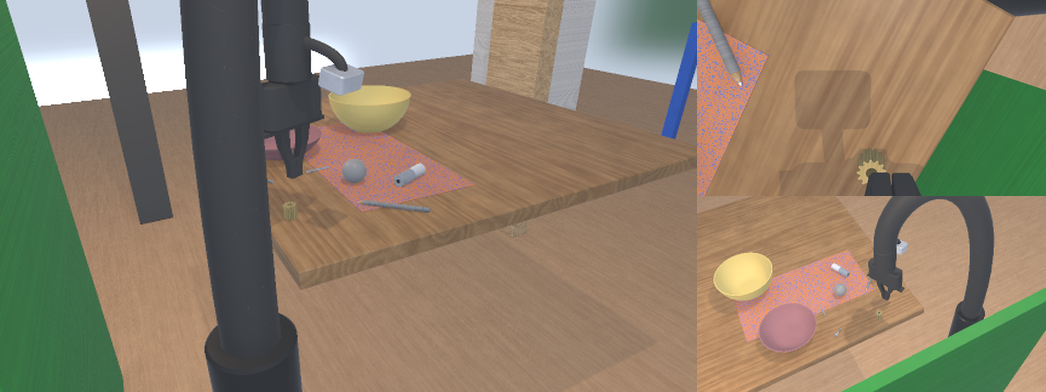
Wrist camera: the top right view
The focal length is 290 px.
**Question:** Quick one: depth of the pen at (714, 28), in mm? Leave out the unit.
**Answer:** 192

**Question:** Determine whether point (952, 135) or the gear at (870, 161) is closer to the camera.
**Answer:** gear at (870, 161)

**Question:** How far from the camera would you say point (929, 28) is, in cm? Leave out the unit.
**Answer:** 20.3

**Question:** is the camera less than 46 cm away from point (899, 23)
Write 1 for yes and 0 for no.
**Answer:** 1

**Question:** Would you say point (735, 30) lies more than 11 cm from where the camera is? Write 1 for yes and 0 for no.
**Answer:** 1

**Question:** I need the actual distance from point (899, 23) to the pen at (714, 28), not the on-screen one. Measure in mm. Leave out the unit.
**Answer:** 126

